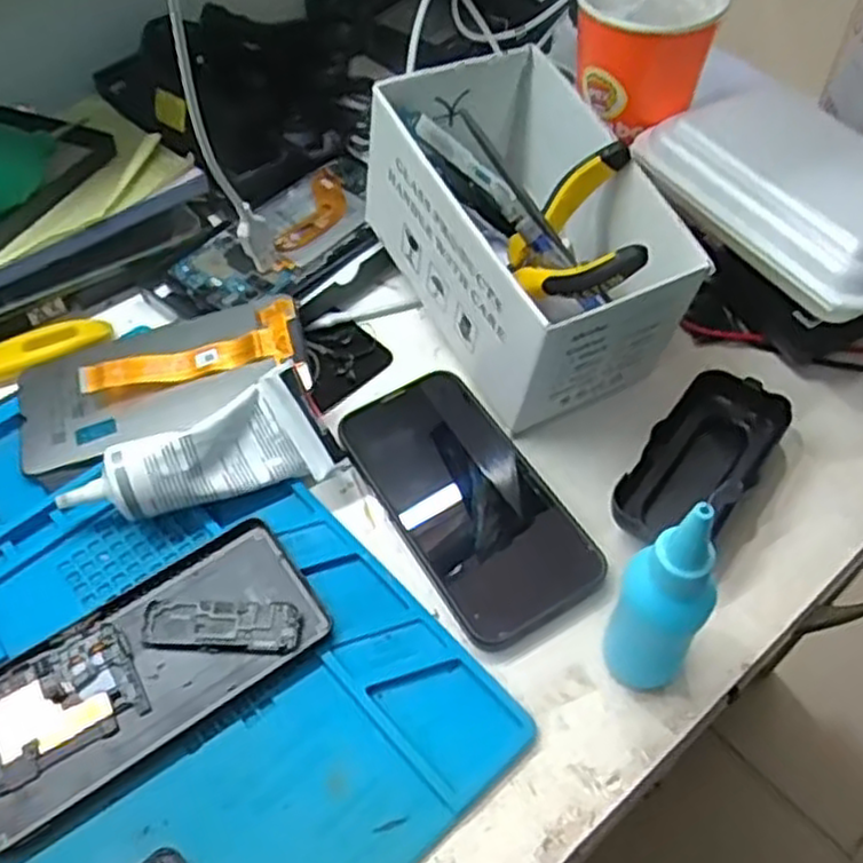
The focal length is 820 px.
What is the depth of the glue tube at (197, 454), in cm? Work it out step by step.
Endpoints: (60, 509), (303, 405)
Real size ≈ 13.1 cm
Apparent size = sqrt((303 - 60)^2 + (509 - 405)^2) = 264 px
Distance from the camera = focal length * real size / apparent size = 820 * 13.1 / 264 = 40.7 cm
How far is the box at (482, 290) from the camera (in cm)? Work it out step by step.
Endpoints: (429, 68), (632, 385)
Real size ≈ 20.5 cm
Apparent size = sqrt((632 - 429)^2 + (385 - 68)^2) = 376 px
Distance from the camera = focal length * real size / apparent size = 820 * 20.5 / 376 = 44.7 cm
